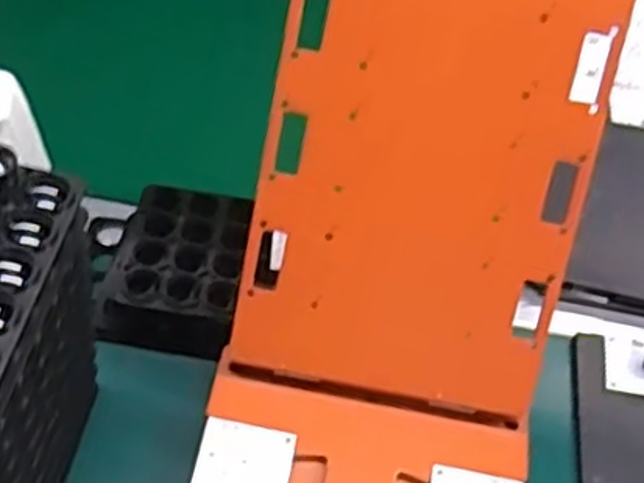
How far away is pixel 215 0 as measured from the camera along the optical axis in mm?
951

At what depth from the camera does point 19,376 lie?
1.193ft

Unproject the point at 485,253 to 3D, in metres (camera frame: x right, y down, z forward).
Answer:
(0.082, 0.008, 0.478)

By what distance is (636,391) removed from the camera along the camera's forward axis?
0.561 meters

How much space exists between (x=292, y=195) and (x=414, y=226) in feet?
0.210

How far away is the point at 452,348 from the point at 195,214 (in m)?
0.183

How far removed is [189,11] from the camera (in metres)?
0.958

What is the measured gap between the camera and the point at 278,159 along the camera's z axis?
0.475 meters

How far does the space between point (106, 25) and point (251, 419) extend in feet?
2.045

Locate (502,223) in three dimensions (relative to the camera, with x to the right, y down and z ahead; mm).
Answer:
(89, -6, 475)

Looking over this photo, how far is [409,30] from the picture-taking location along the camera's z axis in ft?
1.539

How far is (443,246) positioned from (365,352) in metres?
0.068

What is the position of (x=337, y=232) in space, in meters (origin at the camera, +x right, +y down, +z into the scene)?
(0.007, -0.002, 0.481)

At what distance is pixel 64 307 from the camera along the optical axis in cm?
42.2

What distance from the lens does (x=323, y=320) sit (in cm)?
48.4

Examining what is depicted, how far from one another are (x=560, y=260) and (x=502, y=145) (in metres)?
0.064

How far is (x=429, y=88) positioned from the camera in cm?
47.2
